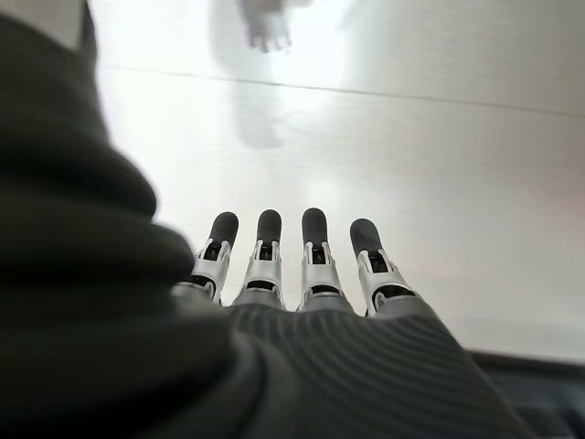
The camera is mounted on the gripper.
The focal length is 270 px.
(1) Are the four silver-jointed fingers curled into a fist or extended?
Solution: They are extended.
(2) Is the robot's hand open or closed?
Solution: The hand looks open, with its four visible fingers spread slightly apart.
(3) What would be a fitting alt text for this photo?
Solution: A robot hand with dark fingertips reaches out above a shiny, pale surface.
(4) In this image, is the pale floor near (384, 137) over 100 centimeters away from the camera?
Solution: no
